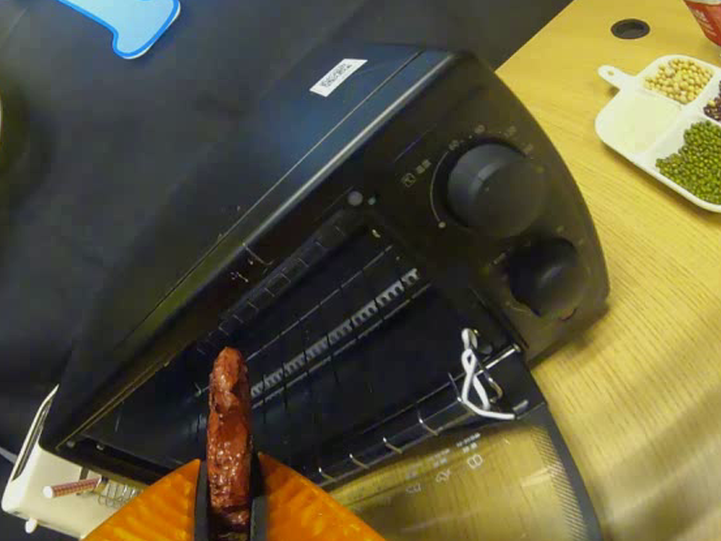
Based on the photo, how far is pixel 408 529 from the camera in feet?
0.63

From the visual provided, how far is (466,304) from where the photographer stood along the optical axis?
7.71 inches

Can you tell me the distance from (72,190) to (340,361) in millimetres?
445

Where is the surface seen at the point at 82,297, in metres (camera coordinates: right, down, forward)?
(-0.426, 0.047, 0.548)

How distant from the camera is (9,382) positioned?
56.2 centimetres

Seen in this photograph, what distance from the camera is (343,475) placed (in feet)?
0.73

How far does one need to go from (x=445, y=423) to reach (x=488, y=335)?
0.178 ft

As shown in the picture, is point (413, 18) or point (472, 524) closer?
point (472, 524)

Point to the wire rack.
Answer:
[348, 355]

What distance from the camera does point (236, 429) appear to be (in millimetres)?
108

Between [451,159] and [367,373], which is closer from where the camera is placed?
[451,159]

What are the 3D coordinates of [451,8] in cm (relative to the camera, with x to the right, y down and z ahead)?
(13.8, -33.6, 39.5)

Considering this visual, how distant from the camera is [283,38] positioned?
0.43m

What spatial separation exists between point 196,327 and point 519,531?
185 mm

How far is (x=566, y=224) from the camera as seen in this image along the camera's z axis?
0.18 metres

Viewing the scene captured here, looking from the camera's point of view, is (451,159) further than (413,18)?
No

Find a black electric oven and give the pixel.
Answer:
(387, 239)

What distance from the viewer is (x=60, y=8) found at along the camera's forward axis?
1.058 ft

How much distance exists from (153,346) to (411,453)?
16.3cm

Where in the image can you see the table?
[700,330]
